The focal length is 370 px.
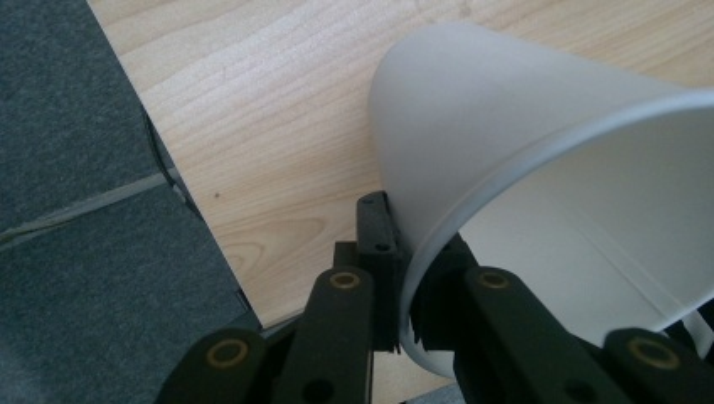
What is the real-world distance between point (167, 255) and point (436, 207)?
3.316 feet

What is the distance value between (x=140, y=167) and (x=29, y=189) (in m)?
0.277

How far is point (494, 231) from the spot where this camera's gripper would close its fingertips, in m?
0.079

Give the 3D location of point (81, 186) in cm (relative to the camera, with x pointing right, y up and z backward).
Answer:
(-67.2, 4.0, -88.3)

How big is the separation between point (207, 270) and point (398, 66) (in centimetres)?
92.5

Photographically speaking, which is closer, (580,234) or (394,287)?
(394,287)

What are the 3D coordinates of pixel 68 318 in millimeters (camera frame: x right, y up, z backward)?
(-781, -315, -978)

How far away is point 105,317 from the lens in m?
0.982

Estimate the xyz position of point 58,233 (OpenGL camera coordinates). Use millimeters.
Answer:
(-754, -78, -913)

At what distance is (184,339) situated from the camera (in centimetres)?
101.3

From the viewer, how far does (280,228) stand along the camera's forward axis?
8.13 inches

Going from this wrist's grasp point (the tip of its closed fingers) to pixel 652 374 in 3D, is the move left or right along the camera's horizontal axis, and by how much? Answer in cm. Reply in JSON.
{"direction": "right", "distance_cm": 3.3}

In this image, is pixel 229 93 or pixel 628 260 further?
pixel 229 93

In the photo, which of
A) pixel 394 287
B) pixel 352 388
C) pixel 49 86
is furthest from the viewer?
pixel 49 86

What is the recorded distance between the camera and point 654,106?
0.060 metres

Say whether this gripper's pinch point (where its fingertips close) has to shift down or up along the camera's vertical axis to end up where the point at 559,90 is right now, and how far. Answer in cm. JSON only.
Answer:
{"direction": "up", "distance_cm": 3.0}

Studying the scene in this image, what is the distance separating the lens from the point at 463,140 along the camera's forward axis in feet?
0.258

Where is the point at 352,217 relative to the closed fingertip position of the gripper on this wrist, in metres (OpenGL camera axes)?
(-0.012, -0.001, -0.092)

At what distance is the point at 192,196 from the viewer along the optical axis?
19.8 cm

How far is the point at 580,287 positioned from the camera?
13.9 centimetres

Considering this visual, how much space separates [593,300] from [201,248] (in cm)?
94.3

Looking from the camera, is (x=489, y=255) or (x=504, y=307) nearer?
(x=504, y=307)

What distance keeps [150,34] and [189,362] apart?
17.6 centimetres

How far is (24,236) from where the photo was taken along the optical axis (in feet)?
2.981

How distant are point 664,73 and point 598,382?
8.29 inches

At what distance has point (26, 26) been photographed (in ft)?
2.559

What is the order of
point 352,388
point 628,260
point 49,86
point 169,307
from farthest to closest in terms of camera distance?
point 169,307, point 49,86, point 628,260, point 352,388
